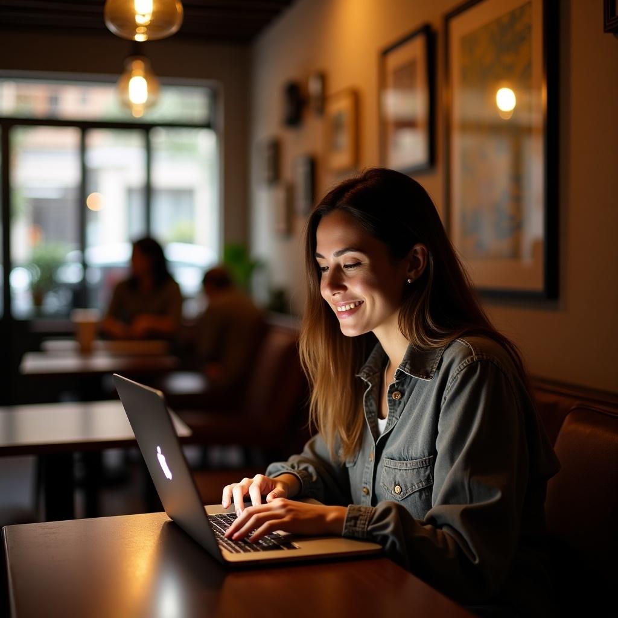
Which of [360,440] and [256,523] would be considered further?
[360,440]

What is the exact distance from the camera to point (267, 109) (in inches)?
256

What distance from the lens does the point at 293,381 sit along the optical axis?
142 inches

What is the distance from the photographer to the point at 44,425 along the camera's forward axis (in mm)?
2607

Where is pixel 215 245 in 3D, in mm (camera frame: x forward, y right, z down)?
(7359, -840, -574)

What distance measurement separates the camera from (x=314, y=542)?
134 cm

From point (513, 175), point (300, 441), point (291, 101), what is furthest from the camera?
point (291, 101)

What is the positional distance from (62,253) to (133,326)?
2.34 metres

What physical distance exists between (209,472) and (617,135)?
1.77m

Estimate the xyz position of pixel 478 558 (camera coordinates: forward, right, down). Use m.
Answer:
(1.28, 0.27, 0.39)

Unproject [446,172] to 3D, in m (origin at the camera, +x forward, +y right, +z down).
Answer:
(3.29, 0.55, -0.55)

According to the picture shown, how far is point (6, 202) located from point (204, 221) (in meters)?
1.68

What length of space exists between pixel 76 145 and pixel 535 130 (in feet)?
17.0

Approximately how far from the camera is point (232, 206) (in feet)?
23.7

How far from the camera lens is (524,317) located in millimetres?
2762

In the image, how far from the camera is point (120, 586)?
3.84 ft

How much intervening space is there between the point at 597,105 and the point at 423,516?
55.3 inches

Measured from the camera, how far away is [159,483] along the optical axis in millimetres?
1498

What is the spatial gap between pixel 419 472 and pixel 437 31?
241cm

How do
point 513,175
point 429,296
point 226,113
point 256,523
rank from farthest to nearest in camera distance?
point 226,113, point 513,175, point 429,296, point 256,523

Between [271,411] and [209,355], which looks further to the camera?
[209,355]

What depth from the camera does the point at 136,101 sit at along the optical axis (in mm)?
4457

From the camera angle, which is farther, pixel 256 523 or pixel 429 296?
pixel 429 296
